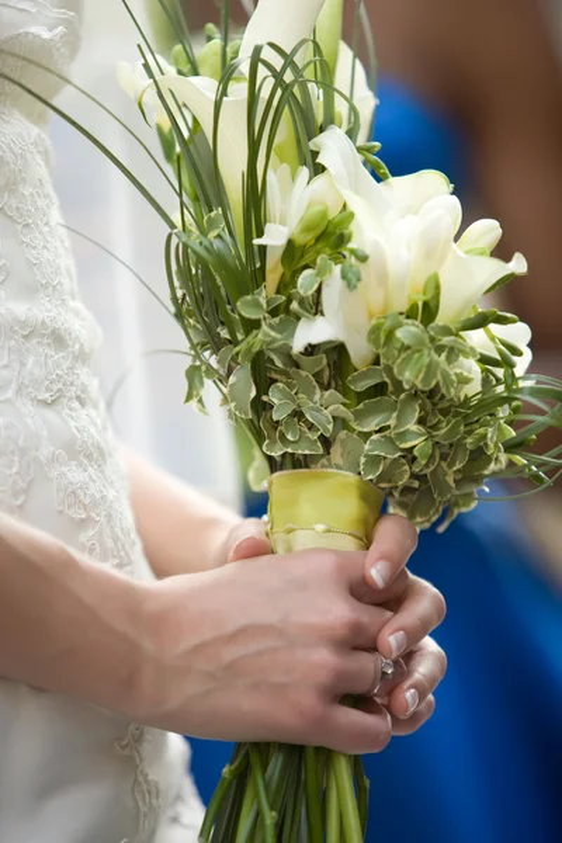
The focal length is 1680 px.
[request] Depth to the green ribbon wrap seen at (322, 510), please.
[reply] approximately 739 millimeters
